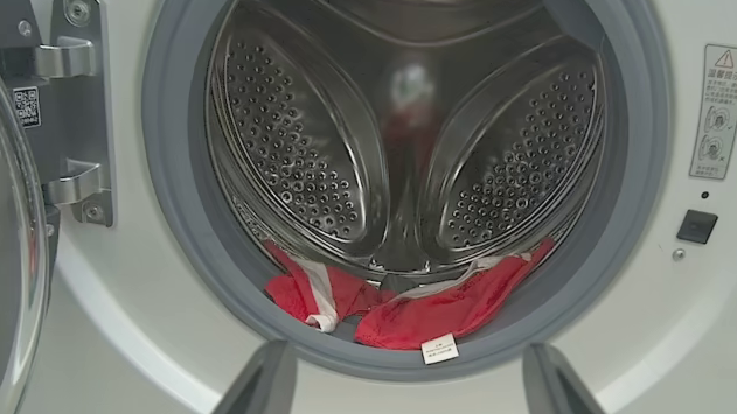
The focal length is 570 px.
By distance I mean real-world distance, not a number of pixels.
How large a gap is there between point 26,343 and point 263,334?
0.560ft

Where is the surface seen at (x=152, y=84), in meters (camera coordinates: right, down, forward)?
(-0.117, -0.065, 0.339)

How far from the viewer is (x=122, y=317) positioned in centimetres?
38.7

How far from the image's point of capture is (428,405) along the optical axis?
0.396 m

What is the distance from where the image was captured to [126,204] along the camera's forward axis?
0.362 m

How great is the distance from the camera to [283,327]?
384 millimetres

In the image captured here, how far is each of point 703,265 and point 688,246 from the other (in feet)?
0.057

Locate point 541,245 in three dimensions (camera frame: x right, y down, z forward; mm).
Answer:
(124, 28, 400)

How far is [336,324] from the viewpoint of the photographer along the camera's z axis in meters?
0.398

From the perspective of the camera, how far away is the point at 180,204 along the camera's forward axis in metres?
0.363

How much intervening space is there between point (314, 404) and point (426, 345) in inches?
3.79

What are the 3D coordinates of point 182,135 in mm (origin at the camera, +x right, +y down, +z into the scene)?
(-108, -40, 358)

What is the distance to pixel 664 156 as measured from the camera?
1.065ft

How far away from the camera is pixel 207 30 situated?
0.342 metres

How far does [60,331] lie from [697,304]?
0.414 m

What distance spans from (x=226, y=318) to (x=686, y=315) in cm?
30.6

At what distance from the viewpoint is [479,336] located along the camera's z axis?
0.374 m

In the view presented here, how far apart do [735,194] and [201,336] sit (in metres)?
0.351
